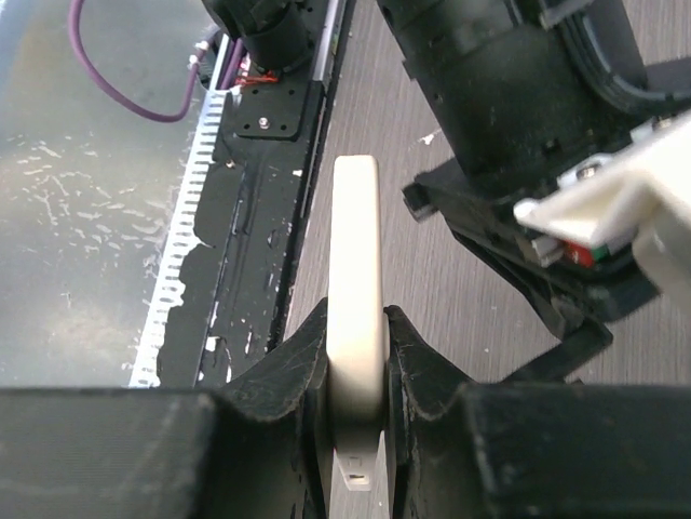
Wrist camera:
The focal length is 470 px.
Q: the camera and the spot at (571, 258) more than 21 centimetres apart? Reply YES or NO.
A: NO.
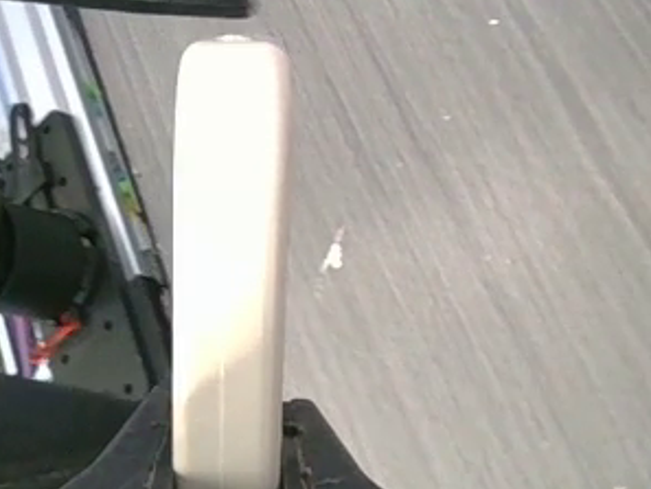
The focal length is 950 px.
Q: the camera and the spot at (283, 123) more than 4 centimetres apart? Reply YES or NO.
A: YES.
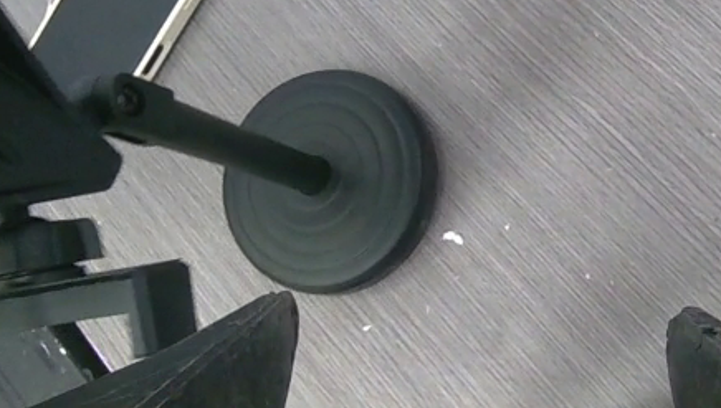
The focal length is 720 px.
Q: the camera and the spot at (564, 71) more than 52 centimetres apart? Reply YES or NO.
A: NO.
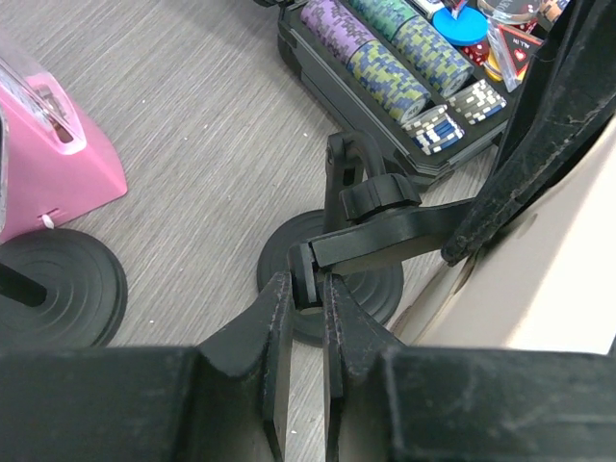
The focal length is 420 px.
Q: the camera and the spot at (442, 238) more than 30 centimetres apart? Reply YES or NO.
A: NO.
